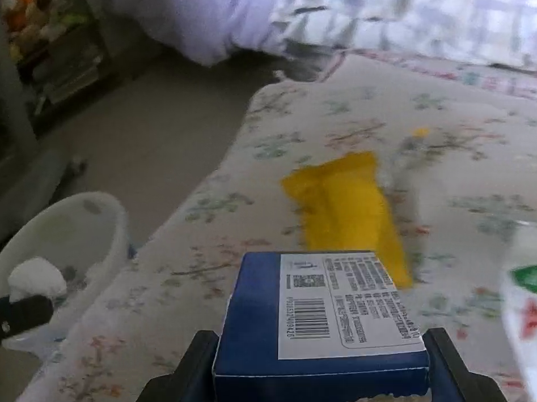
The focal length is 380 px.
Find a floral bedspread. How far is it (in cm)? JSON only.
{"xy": [517, 144], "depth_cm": 25.5}
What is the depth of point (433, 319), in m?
0.190
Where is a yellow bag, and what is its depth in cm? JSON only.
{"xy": [341, 200], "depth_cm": 24.6}
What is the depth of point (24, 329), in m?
0.204
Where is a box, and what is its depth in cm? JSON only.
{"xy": [321, 351], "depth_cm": 9.5}
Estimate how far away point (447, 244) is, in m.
0.218
